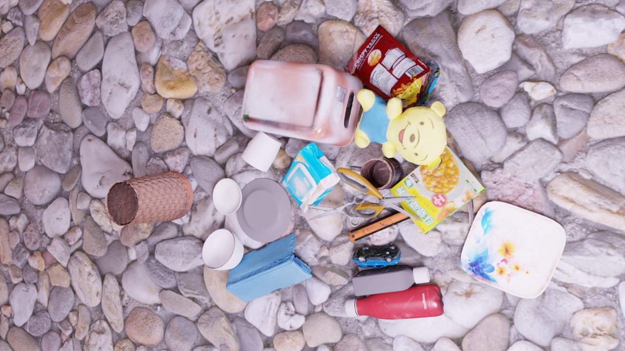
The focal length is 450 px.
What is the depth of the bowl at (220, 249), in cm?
125.1
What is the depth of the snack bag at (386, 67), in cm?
105.9
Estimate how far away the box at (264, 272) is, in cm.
123.3
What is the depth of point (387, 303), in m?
1.042
